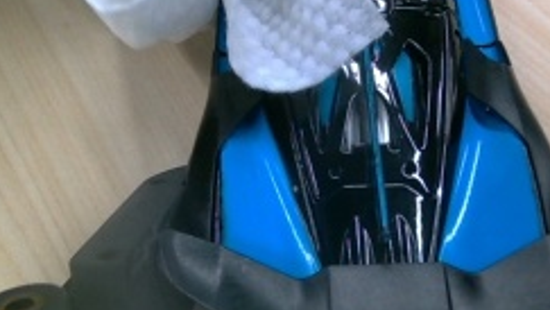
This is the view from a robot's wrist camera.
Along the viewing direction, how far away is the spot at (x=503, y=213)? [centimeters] 8cm
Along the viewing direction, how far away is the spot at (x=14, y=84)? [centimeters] 14cm
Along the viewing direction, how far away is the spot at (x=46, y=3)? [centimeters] 16cm
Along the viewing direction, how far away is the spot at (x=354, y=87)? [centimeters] 9cm
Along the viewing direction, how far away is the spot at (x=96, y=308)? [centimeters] 6cm
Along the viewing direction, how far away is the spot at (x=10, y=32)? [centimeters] 15cm
